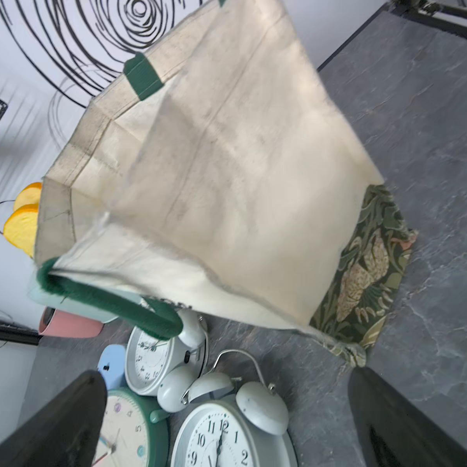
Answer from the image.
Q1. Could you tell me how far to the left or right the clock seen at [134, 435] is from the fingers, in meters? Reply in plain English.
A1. The TCP must translate sideways to align with the clock seen at [134, 435], by 0.111 m left.

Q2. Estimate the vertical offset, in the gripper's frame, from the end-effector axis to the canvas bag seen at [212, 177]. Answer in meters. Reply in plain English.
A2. For the arm to point straight at the canvas bag seen at [212, 177], its up/down shift in the end effector's frame is 0.053 m up.

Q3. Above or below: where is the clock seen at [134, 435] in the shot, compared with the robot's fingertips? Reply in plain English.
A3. The clock seen at [134, 435] appears below the robot's fingertips in the shot.

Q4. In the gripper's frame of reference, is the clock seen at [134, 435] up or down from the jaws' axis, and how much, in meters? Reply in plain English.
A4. The gripper's vertical error to the clock seen at [134, 435], expressed in its own frame, is 0.252 m down.

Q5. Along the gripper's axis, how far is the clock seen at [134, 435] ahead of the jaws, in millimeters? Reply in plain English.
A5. For the fingertips to be even with the clock seen at [134, 435], the arm must advance 113 mm.

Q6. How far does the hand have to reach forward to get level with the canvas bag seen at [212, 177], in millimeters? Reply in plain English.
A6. Only counting the approach direction, the canvas bag seen at [212, 177] is forward of the fingertip plane by 62 mm.

